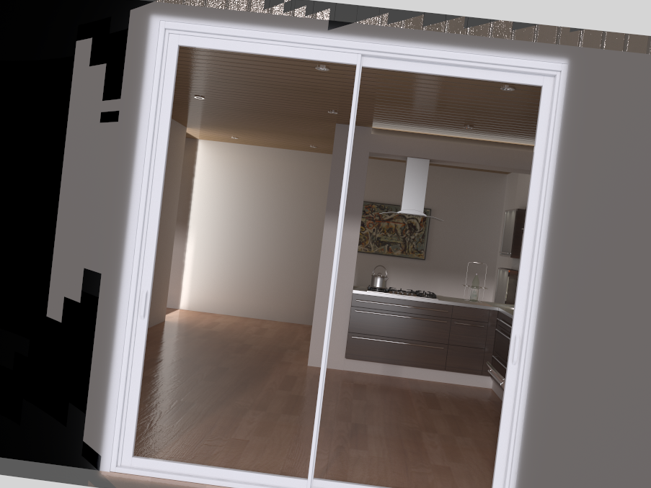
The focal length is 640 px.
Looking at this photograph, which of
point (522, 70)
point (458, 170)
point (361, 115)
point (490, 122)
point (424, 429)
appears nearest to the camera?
point (522, 70)

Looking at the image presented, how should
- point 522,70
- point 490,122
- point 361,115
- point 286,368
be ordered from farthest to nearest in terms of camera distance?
point 286,368, point 361,115, point 490,122, point 522,70

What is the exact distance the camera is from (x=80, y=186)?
3.68 meters

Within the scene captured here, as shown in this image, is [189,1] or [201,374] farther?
[201,374]

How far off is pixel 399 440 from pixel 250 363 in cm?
247

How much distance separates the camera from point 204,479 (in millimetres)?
3674

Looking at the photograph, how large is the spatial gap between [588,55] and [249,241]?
716 centimetres

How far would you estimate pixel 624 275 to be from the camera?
351cm

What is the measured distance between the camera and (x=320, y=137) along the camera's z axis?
8.30 metres

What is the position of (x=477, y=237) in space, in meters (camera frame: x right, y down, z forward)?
(2.36, -0.10, 9.87)

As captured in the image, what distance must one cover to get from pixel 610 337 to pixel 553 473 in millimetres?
828

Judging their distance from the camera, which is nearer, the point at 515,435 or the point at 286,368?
the point at 515,435

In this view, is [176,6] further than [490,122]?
No

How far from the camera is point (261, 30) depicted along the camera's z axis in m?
3.61

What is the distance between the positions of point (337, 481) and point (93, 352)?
62.5 inches

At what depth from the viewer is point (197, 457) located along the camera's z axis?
4068 mm

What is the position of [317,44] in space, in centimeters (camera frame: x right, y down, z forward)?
(-4, -112, 359)

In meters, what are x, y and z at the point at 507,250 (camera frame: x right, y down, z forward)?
(2.26, 0.08, 7.90)

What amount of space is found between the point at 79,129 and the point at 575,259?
289 cm

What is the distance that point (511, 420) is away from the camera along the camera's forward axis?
362cm

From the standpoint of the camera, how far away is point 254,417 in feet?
16.4

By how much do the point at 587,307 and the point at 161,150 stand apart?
8.42 feet

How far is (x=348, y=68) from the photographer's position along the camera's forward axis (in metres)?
4.60
